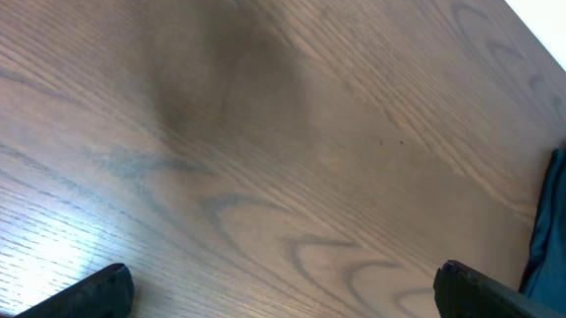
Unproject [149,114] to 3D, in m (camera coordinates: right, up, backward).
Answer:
(-0.136, 0.046, -0.330)

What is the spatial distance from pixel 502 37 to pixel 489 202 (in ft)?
0.99

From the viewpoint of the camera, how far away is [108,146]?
313 millimetres

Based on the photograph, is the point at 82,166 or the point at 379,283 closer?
the point at 82,166

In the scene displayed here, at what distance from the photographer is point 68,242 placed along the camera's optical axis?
296mm

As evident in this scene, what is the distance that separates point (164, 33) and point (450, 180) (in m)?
0.46

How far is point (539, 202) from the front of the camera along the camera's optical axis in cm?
61.4

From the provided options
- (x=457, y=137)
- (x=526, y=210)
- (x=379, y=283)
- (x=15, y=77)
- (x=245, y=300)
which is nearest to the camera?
(x=15, y=77)

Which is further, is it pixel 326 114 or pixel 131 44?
pixel 326 114

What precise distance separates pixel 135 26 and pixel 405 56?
0.37 metres

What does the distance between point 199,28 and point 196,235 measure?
8.92 inches

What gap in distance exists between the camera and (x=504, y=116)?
57.7 cm

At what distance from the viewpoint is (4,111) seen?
0.28 metres

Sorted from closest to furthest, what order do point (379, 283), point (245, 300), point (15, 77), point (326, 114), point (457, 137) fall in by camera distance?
point (15, 77) < point (245, 300) < point (326, 114) < point (379, 283) < point (457, 137)

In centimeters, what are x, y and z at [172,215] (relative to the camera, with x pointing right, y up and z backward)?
(-11.6, -6.0, -33.5)

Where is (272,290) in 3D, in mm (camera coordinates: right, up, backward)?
(-12, -157, -379)

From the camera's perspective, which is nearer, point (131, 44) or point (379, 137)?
point (131, 44)

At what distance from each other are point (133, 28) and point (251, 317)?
33.9 cm

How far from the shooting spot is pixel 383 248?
45.1cm

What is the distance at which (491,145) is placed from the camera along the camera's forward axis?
55.9 cm

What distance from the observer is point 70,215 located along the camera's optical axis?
11.70 inches

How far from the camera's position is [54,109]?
0.969 ft

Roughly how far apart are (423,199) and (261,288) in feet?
0.92
